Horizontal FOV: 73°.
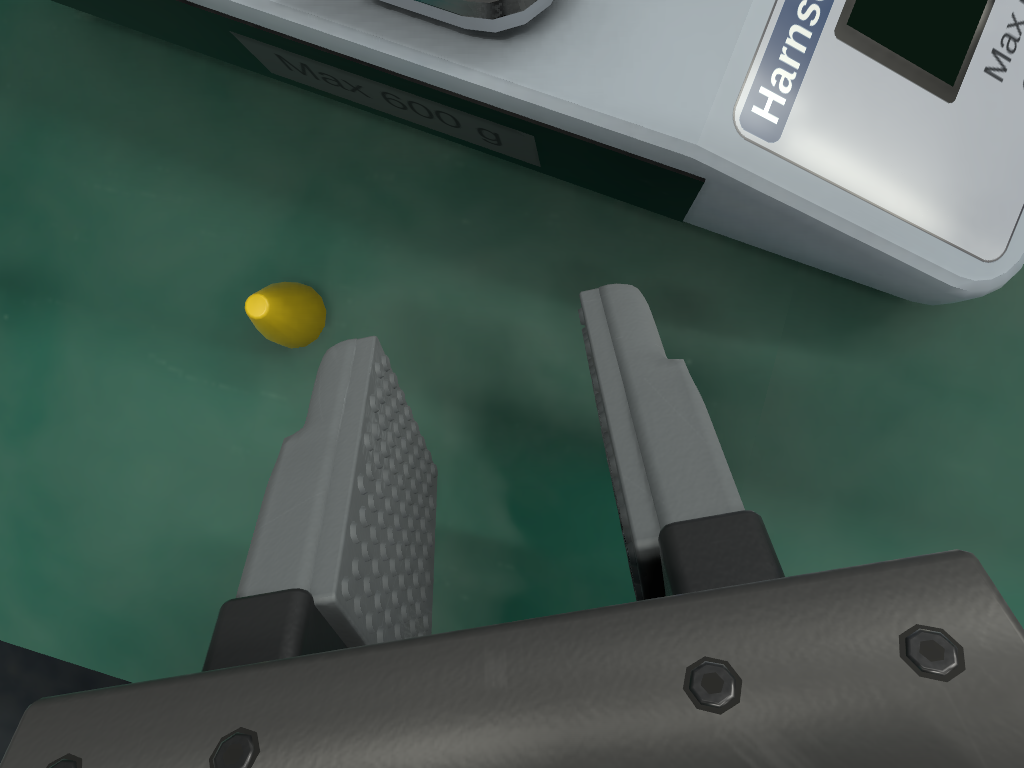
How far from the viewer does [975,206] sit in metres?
0.138

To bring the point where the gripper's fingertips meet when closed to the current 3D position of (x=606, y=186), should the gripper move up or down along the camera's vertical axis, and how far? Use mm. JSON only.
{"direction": "up", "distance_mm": 46}

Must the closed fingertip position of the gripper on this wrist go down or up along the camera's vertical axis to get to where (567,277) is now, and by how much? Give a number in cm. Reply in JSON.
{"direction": "up", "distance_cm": 2.9}

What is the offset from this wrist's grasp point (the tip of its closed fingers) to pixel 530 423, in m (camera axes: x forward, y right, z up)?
(0.050, 0.007, -0.009)

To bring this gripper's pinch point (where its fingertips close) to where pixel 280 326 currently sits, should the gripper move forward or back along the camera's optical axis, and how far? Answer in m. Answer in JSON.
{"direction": "forward", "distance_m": 0.042}

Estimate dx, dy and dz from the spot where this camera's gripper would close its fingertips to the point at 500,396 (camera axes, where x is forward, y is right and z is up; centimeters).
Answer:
(5.1, -0.1, -0.2)

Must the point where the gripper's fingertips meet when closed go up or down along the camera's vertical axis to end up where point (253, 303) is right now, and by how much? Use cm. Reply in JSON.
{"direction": "up", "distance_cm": 2.1}

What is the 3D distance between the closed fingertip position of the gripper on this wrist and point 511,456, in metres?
0.054

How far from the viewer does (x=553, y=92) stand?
0.128 m

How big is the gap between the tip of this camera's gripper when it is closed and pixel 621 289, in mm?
32

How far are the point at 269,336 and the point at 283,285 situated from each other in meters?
0.014

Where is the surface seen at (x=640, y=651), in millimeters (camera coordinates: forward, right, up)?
(62, 11, -24)

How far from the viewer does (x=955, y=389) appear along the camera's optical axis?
170 millimetres

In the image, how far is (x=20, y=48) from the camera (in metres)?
0.198

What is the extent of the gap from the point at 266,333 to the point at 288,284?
0.014 metres

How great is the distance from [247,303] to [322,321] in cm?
2.3

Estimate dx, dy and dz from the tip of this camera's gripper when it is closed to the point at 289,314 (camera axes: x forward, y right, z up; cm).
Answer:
(4.2, -5.3, 1.9)

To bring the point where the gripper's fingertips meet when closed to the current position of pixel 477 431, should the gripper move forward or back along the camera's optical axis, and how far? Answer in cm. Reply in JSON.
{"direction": "forward", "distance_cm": 5.2}

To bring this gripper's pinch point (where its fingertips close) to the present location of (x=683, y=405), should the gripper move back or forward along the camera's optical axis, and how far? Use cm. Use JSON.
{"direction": "back", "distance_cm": 4.0}

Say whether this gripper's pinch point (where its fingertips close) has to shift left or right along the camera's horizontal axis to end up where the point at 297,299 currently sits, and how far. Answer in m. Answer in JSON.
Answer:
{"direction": "left", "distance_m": 0.052}
